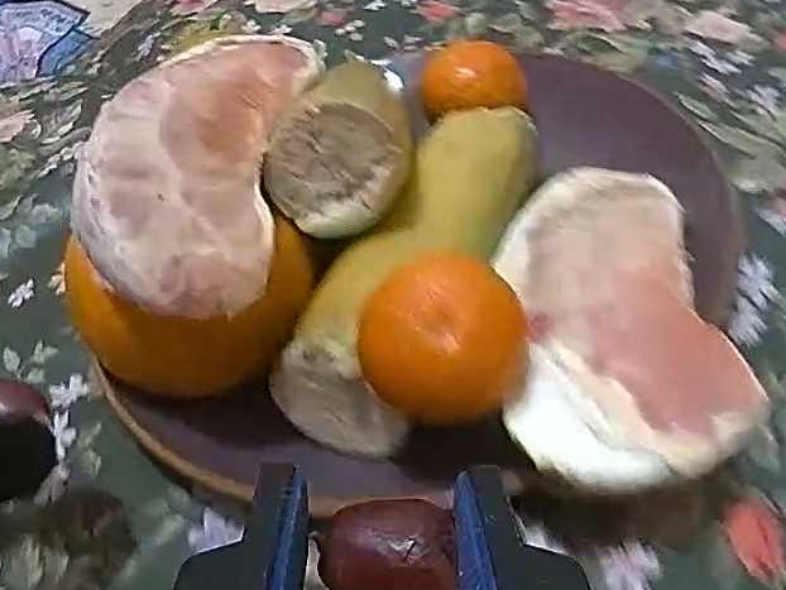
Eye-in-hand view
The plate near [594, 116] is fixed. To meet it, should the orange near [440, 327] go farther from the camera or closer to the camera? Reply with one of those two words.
farther
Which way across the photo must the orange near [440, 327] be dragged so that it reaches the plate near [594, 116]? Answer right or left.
right
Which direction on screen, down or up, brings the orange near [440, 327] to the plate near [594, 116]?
up
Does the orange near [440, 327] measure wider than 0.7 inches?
yes
